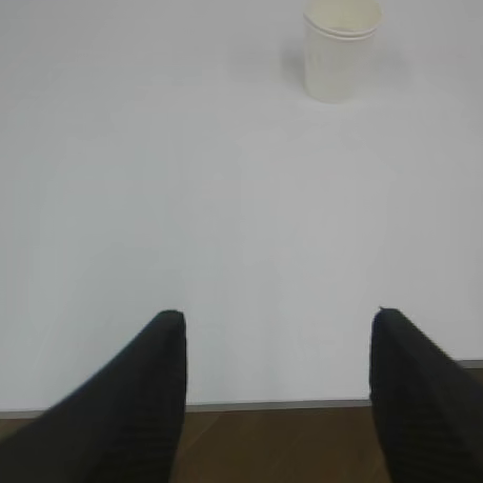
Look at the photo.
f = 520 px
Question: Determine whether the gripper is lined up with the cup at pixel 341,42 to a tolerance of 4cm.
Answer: No.

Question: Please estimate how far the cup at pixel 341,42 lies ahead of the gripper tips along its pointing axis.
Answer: Approximately 37.6cm.

